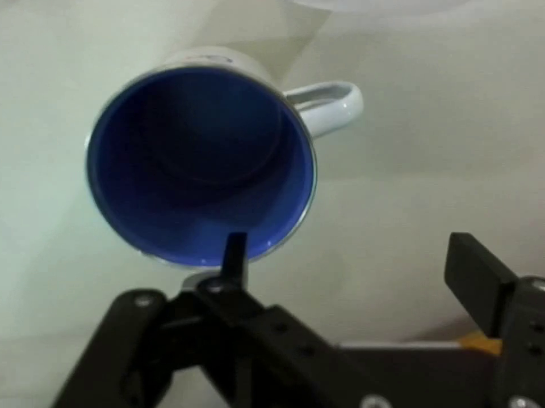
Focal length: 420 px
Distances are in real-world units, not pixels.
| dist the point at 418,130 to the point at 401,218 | 2.5 inches |
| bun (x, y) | can't see any bun |
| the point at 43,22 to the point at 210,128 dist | 4.0 inches |
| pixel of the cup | 203,131 |
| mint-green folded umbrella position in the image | mint-green folded umbrella not found |
